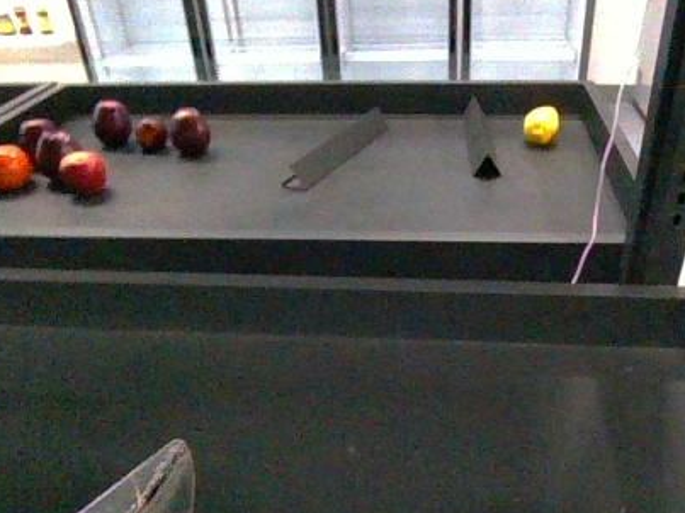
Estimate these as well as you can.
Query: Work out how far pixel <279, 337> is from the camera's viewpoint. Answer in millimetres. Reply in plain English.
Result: The range from the camera to pixel <279, 337> is 828mm.
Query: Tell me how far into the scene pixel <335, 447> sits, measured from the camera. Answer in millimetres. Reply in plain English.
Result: By my estimate, pixel <335, 447> is 653mm from the camera.
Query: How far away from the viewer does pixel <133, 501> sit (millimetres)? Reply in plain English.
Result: Measured from the camera, pixel <133, 501> is 83mm away.
